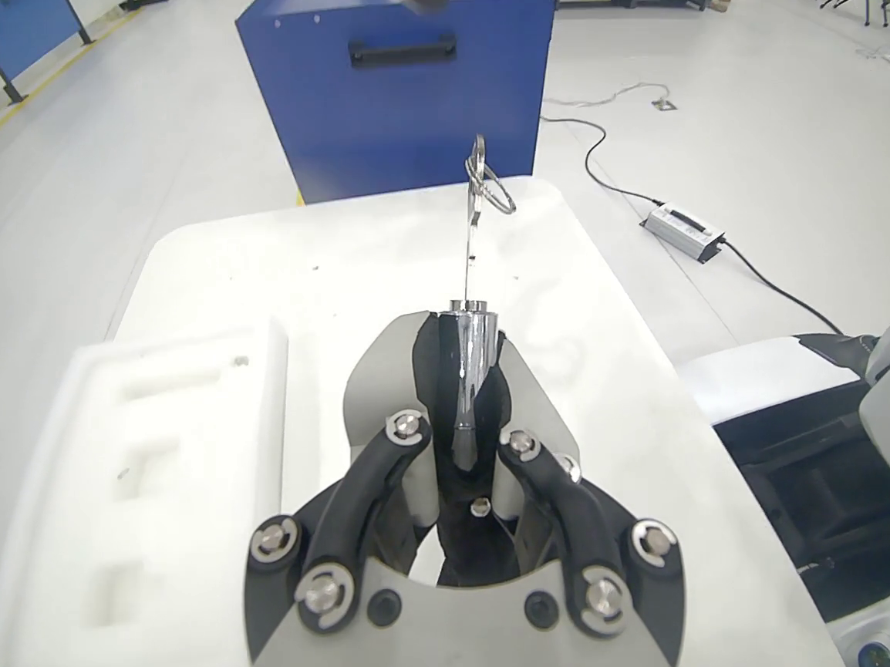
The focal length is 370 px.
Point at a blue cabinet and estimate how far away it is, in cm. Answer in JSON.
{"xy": [393, 98], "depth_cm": 51.5}
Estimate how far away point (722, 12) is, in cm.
331.2
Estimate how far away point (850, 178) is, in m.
1.706
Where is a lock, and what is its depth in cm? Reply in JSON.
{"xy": [472, 355], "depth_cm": 10.5}
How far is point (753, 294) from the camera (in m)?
1.260
